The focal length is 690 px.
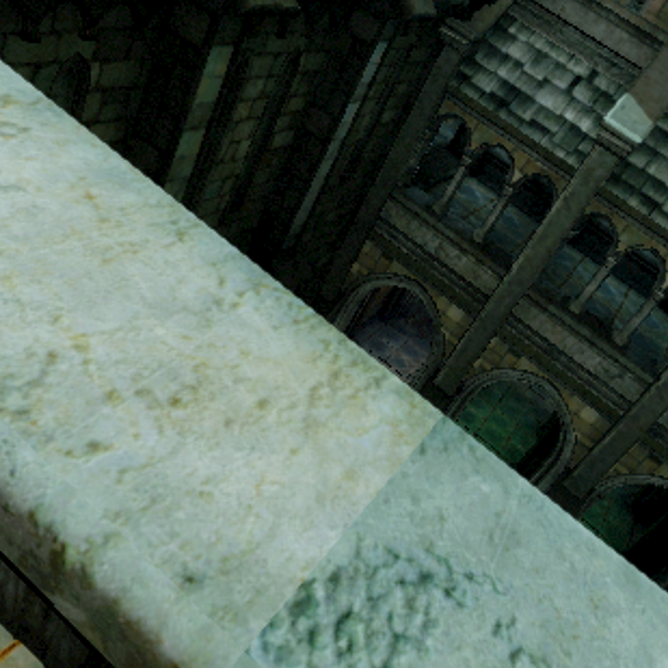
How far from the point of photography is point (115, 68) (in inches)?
245

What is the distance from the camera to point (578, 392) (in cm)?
1266

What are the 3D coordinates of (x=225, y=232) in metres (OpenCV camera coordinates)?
(-1.51, -1.50, 10.03)

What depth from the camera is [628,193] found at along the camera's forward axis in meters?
10.9

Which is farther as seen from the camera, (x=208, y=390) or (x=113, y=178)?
(x=113, y=178)

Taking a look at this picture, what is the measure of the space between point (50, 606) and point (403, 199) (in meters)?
12.4

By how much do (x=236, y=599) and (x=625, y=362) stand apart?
39.8 feet

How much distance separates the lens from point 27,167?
1.69 meters

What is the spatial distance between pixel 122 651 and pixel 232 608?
6.7 inches

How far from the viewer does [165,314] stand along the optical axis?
1.51 metres

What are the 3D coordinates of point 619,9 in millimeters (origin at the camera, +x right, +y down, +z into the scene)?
(4865, -5539, 10946)

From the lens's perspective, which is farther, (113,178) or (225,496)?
(113,178)

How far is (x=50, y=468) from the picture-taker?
3.81 feet

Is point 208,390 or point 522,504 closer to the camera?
point 208,390

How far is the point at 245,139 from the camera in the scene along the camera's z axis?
28.7ft

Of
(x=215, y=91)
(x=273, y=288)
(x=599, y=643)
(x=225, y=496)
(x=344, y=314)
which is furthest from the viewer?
(x=344, y=314)

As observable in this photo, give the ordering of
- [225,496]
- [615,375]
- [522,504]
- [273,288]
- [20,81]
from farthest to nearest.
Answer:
1. [615,375]
2. [20,81]
3. [273,288]
4. [522,504]
5. [225,496]

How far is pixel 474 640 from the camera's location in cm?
123

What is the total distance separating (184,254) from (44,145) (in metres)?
0.47

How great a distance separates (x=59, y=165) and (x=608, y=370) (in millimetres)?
12128

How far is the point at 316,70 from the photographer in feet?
29.4

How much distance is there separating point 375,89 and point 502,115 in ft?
7.80

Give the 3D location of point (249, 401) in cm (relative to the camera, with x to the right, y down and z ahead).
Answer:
(-16, 13, 143)
